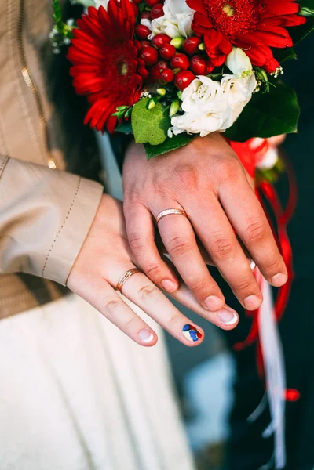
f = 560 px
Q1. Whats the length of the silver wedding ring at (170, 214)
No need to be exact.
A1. ~2 centimeters

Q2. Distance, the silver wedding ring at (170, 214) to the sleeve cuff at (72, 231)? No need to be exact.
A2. ~8 centimeters

